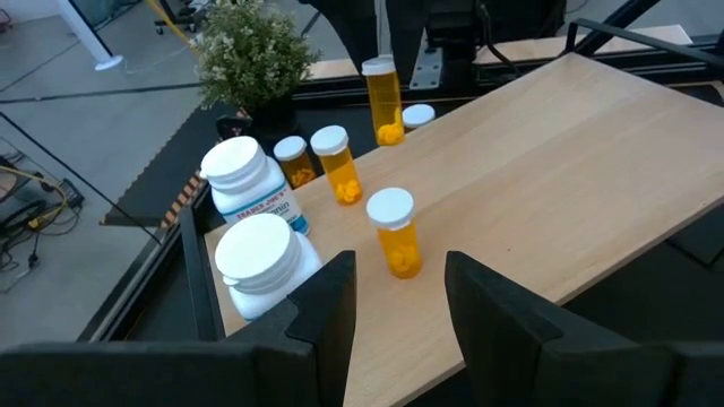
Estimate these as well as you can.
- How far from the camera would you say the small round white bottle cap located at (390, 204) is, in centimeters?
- Approx. 20.4 centimeters
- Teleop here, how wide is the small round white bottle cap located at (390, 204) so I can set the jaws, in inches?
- Approx. 1.0 inches
